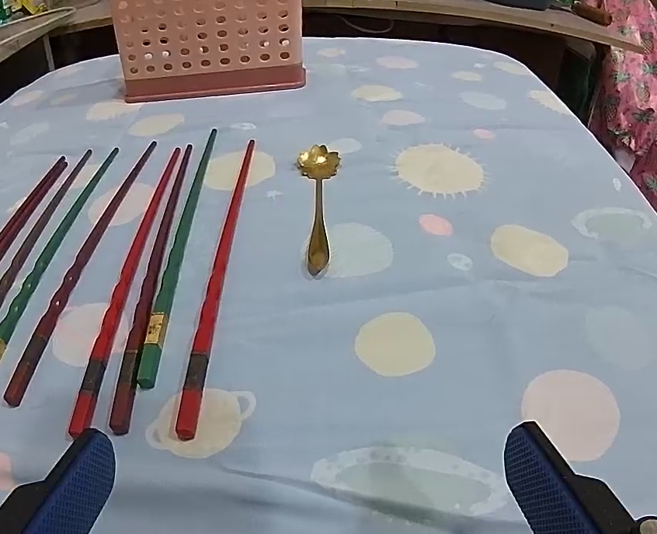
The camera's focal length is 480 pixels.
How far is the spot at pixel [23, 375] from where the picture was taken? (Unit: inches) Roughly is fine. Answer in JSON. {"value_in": 8}
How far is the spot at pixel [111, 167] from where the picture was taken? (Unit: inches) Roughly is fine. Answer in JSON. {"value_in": 13}
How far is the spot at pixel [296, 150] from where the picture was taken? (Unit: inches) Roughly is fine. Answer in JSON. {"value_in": 14}
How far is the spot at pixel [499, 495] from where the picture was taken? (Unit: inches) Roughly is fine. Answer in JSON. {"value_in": 6}
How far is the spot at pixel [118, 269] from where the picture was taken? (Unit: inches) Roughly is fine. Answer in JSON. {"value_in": 10}
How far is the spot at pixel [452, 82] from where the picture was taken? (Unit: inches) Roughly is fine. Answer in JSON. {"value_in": 18}
